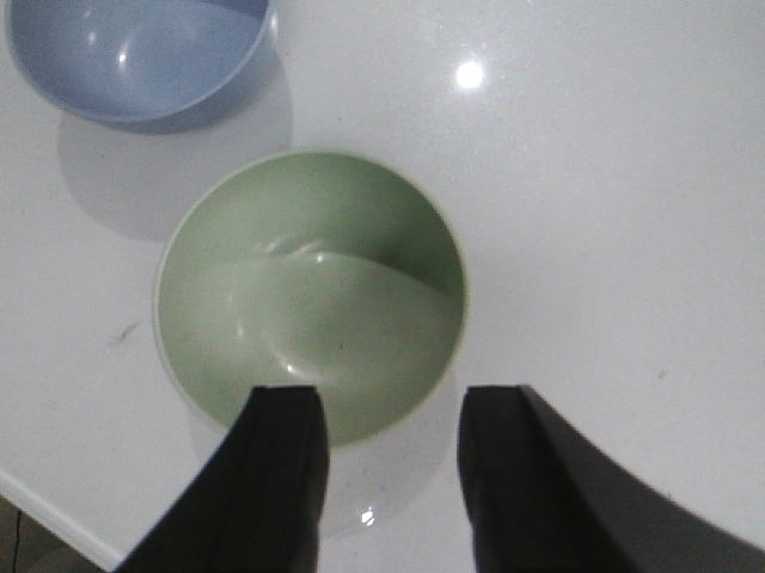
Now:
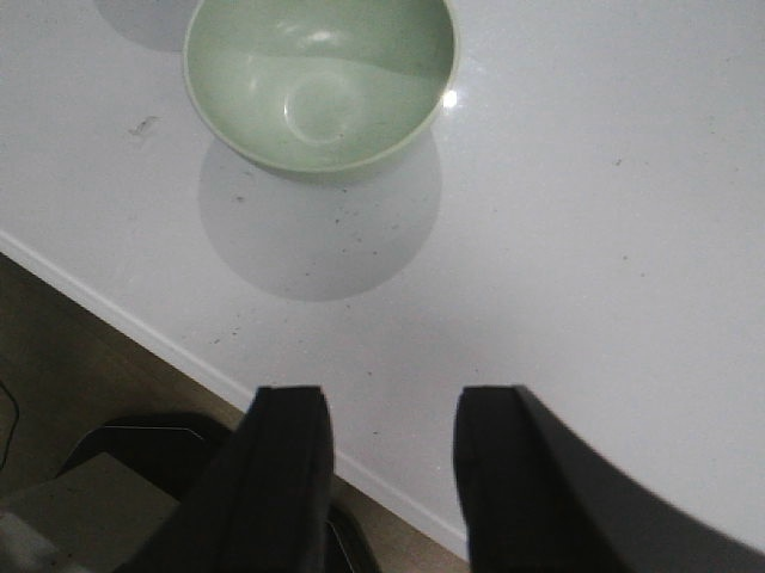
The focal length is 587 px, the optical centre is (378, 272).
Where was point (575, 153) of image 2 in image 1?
[608, 358]
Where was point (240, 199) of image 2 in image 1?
hidden
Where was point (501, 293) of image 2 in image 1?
hidden
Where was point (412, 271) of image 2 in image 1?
[424, 511]
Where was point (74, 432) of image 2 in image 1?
hidden
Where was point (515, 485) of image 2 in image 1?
on the gripper
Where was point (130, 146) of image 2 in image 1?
[108, 361]
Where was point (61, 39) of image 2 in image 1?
[27, 233]
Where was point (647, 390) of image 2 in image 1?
out of view
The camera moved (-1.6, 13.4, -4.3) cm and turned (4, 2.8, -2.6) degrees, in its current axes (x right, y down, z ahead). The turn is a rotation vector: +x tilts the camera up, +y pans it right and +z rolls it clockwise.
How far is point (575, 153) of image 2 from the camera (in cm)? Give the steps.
Same point in image 1: (608, 358)
Lens distortion: small
Without the rotation = (608, 358) rotated by (-4, -2.8, 2.6) degrees = (573, 408)
Parallax in y = 408 − 153 = 255 px
Pixels from centre = 408 − 272 = 136 px
Depth = (focal length × move down − pixels from centre × move ahead) / parallax = (587 × 13.4 − 136 × (-4.3)) / 255 = (7865.8 − (-584.8)) / 255 = 8450.6 / 255 = 33.1 cm
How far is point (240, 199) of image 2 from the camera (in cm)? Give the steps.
Same point in image 1: hidden, so can't triangulate
Depth ≈ 32.9 cm
